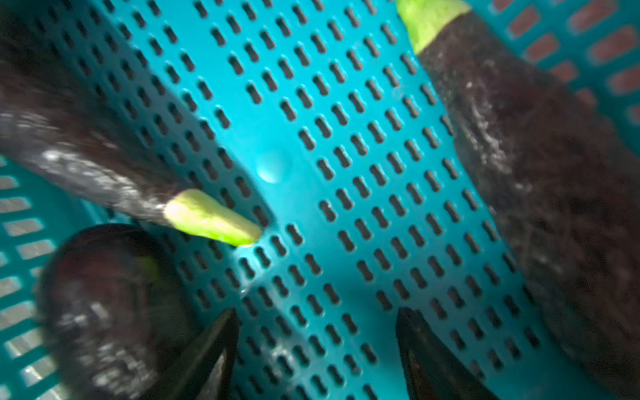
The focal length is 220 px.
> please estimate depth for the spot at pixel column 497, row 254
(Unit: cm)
9.7 cm
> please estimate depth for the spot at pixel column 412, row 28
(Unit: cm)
9.2 cm
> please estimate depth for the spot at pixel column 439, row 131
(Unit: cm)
9.6 cm
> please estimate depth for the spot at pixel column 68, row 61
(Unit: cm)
10.9 cm
